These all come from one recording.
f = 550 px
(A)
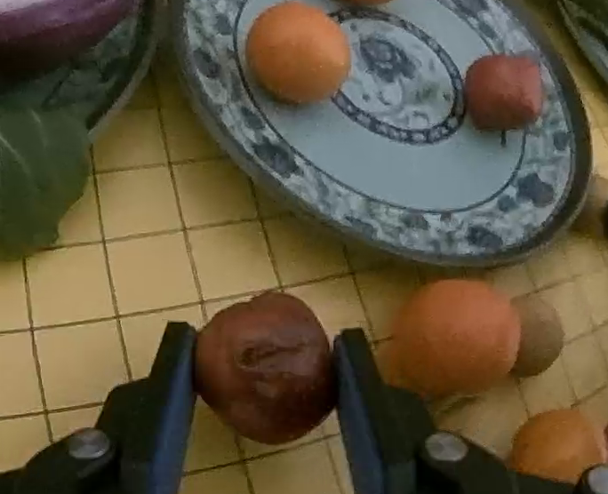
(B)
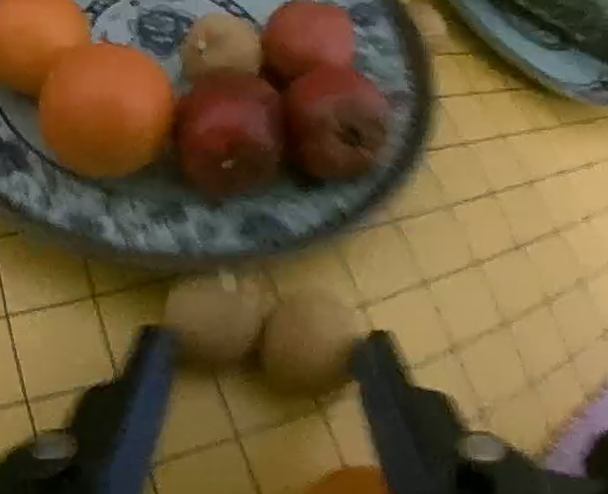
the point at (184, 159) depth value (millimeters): 129
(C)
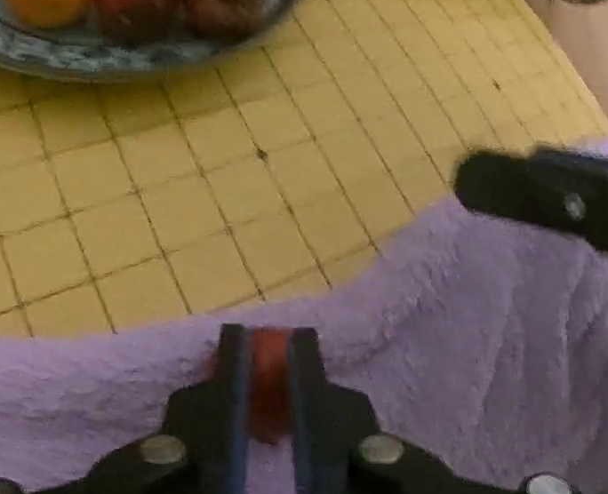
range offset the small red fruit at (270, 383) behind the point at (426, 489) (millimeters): 54
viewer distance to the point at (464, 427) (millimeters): 169
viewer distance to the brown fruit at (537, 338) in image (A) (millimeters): 154
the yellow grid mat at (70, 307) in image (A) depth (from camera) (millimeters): 137
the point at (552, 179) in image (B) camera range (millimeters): 213
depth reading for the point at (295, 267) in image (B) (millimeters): 155
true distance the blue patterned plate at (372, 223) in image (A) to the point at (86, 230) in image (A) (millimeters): 84
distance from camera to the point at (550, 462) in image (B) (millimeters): 148
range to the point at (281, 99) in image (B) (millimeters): 143
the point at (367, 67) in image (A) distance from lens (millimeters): 199
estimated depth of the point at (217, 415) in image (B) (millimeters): 130
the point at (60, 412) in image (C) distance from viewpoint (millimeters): 129
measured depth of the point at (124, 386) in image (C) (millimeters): 136
